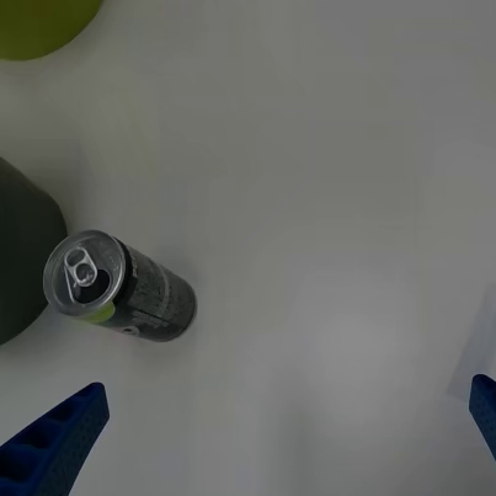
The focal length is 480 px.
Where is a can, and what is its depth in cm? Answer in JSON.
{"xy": [120, 289], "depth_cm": 27.0}
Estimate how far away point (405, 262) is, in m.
0.342
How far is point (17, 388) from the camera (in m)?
0.378
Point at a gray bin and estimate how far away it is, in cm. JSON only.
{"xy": [24, 255], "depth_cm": 35.3}
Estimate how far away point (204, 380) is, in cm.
34.8
